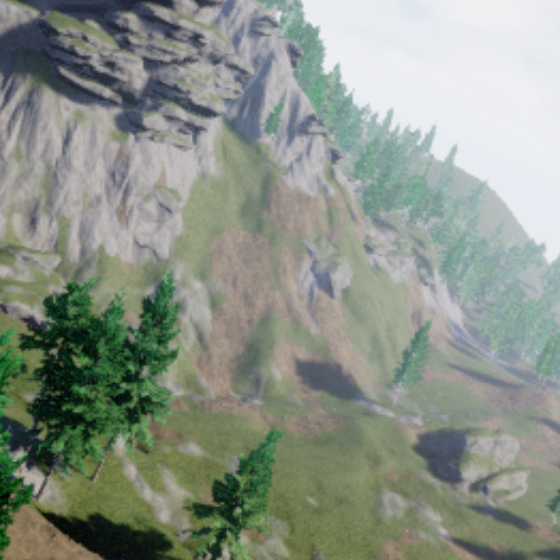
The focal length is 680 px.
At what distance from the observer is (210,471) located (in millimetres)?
62556

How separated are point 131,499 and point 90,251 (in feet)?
124

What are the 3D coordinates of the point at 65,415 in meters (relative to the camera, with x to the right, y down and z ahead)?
(-11.74, 7.29, 38.62)

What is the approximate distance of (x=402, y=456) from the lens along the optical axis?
80621mm

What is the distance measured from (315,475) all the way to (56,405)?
121 feet

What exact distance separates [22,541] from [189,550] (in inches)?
468

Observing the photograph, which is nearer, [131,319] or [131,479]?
[131,479]

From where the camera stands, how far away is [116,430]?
1563 inches

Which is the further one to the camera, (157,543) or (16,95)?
(16,95)

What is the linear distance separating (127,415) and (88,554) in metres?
8.56

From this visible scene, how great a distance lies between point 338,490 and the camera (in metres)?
69.1

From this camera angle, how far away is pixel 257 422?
248 feet

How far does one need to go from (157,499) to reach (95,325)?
1916 cm

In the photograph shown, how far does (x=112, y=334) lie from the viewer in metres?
38.6

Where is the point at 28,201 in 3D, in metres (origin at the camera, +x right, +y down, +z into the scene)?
(-28.37, -9.09, 77.57)

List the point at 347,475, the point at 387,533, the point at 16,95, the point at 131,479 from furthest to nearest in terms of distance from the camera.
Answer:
the point at 16,95 → the point at 347,475 → the point at 387,533 → the point at 131,479

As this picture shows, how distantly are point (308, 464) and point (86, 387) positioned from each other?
122ft

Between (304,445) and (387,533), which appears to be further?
(304,445)

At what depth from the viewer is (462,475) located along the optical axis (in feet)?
260

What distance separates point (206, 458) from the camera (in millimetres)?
64295

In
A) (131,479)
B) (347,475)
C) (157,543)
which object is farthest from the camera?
(347,475)

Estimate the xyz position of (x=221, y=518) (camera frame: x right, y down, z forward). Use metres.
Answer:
(-3.33, 13.57, 40.97)

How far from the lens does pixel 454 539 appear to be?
228 ft
